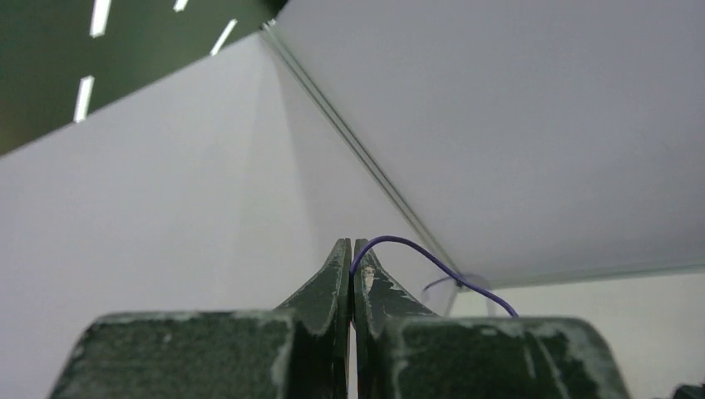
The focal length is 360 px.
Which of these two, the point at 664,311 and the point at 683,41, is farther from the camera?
the point at 664,311

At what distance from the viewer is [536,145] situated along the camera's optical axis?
785 mm

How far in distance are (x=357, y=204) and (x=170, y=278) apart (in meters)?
0.495

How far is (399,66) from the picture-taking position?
0.830 m

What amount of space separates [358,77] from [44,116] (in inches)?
83.68

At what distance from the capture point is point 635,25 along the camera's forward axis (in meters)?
0.583

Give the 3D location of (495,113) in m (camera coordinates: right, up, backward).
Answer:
(0.301, 0.192, -0.788)

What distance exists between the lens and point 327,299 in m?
0.084

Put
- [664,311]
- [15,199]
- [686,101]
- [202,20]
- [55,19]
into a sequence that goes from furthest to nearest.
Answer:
[202,20]
[55,19]
[664,311]
[686,101]
[15,199]

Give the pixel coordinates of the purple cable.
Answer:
(432,259)

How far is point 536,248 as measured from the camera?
0.947m

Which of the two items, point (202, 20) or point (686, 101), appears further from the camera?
point (202, 20)

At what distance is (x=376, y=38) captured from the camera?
2.676 feet

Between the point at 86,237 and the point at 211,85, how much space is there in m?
0.403

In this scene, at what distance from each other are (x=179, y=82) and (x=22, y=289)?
0.460 meters

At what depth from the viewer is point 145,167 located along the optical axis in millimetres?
667

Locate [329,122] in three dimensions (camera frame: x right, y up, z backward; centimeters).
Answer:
(-8.0, 21.6, -99.9)

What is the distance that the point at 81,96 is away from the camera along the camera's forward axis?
7.072 feet
